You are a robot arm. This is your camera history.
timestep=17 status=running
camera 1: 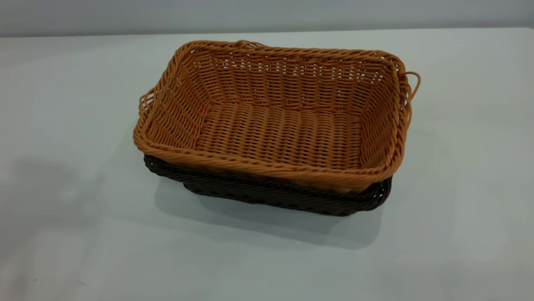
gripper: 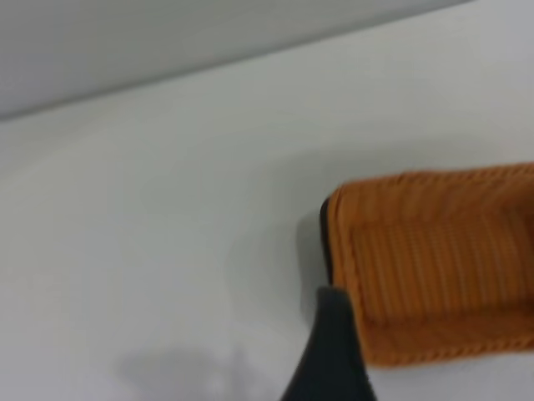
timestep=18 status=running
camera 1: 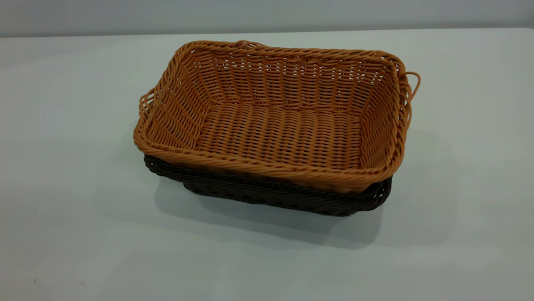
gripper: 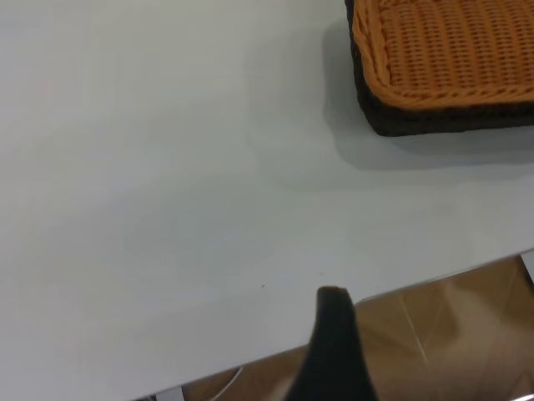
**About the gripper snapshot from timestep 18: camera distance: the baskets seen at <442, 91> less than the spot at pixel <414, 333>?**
Yep

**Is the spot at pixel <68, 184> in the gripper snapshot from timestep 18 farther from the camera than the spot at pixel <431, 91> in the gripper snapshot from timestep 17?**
Nope

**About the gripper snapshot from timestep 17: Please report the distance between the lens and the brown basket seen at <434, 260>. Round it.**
0.62 m

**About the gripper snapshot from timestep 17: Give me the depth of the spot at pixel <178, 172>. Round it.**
0.69 m

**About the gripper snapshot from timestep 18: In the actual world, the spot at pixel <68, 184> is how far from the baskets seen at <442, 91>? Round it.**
0.39 m

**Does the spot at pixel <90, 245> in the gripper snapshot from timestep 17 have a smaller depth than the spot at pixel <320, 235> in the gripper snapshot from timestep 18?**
Nope

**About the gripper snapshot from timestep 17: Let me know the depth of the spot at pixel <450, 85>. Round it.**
0.77 m

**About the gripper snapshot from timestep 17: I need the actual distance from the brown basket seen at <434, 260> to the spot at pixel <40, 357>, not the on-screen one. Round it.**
0.48 m

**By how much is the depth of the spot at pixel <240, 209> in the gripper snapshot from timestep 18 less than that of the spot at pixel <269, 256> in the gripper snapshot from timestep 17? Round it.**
0.11 m

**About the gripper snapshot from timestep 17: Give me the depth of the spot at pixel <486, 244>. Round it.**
0.63 m

